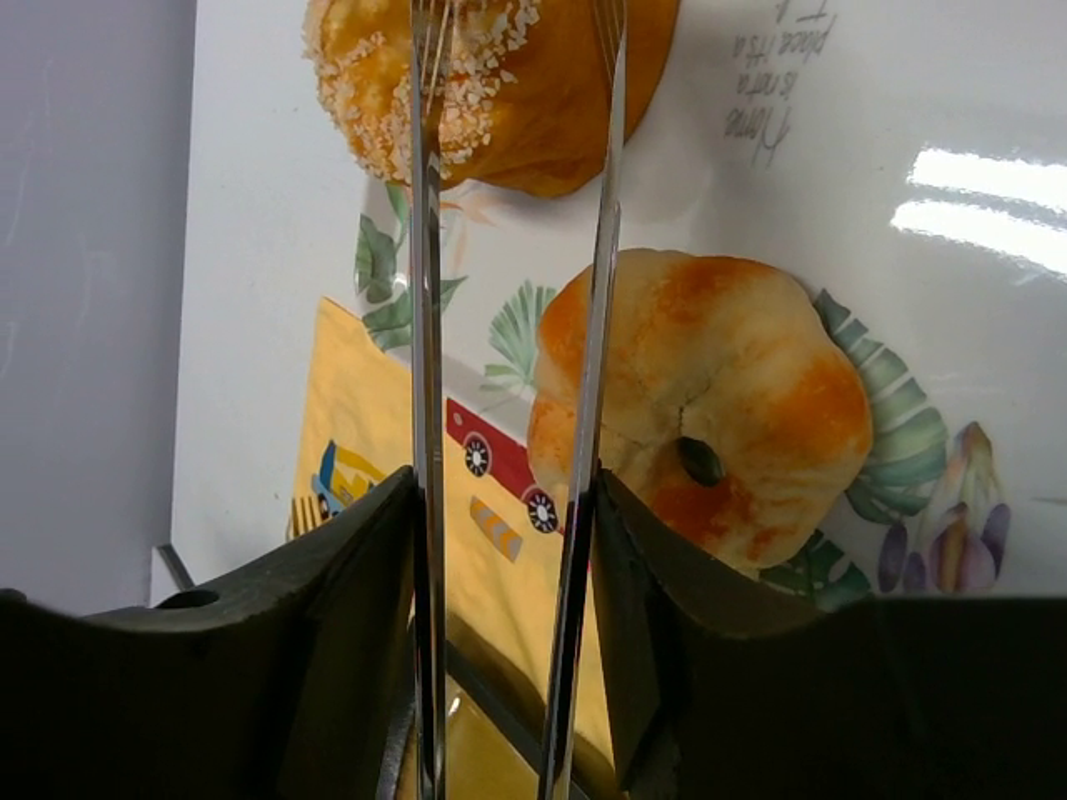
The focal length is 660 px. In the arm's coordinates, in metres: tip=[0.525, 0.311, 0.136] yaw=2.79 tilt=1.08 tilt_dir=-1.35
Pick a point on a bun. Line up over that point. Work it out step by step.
Bun: pixel (717, 400)
Spot straight below the gripper: (733, 449)
Gap right in the image ≈ 0.015 m, ignoring height (the point only appears left of the landing spot because of the viewpoint)
Gap up in the image ≈ 0.017 m
Image right, in the arm's axes = (cos(yaw), sin(yaw)) = (cos(2.79), sin(2.79)) = (-0.939, 0.344)
Image up, in the arm's axes = (-sin(yaw), cos(yaw)) = (-0.344, -0.939)
Move = gap right × image right + gap up × image up = 0.015 × (-0.939, 0.344) + 0.017 × (-0.344, -0.939) = (-0.020, -0.011) m
Goal = tip + move = (0.525, 0.311) + (-0.020, -0.011) = (0.505, 0.300) m
Distance to move = √((-0.020)² + (-0.011)²) = 0.023 m
Lined up to begin with (within 0.02 m)? 0.023 ≥ 0.02, so no
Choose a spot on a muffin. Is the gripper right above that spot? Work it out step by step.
Muffin: pixel (500, 84)
Spot straight below the gripper: (733, 449)
Gap right in the image ≈ -0.041 m
Gap up in the image ≈ 0.113 m
Image right, in the arm's axes = (cos(yaw), sin(yaw)) = (cos(2.79), sin(2.79)) = (-0.939, 0.344)
Image up, in the arm's axes = (-sin(yaw), cos(yaw)) = (-0.344, -0.939)
Move = gap right × image right + gap up × image up = -0.041 × (-0.939, 0.344) + 0.113 × (-0.344, -0.939) = (0.000, -0.120) m
Goal = tip + move = (0.525, 0.311) + (0.000, -0.120) = (0.525, 0.191) m
Distance to move = √(0.000² + (-0.120)²) = 0.120 m
Lined up (within 0.02 m)? 0.120 ≥ 0.02, so no
